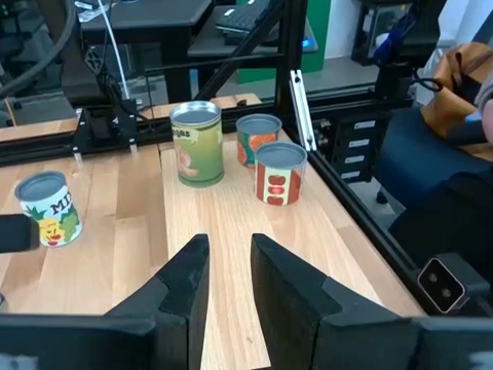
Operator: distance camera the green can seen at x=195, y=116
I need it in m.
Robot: 0.426 m
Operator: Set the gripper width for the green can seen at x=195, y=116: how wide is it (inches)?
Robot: 2.4 in
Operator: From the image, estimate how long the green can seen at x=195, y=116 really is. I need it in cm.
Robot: 11.6 cm
